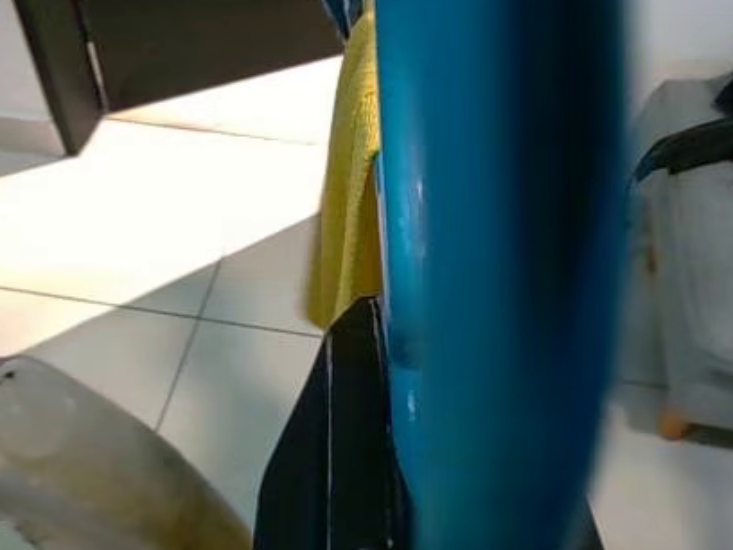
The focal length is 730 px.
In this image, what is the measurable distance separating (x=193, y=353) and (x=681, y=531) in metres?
0.679

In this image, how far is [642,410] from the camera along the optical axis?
98.6 centimetres

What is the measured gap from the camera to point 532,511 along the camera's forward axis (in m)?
0.063

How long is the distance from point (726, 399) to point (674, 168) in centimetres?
28.1

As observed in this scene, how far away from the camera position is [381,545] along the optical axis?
2.64 inches

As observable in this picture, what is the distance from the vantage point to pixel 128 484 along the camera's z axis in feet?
1.443

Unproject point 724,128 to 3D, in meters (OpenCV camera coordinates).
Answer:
(0.430, -0.177, 0.873)

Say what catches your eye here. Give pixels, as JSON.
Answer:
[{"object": "hanger", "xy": [500, 159]}]

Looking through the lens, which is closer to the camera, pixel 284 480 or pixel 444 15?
pixel 444 15

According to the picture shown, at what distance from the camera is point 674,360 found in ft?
2.797

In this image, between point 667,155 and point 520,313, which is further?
point 667,155

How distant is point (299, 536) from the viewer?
2.72 inches

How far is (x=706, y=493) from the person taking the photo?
92.3 centimetres

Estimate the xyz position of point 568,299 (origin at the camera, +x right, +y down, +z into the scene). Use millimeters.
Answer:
(16, 2, 57)

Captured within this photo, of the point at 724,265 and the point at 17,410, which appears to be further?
the point at 724,265

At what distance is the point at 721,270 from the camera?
820 mm

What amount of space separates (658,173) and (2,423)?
0.806 metres
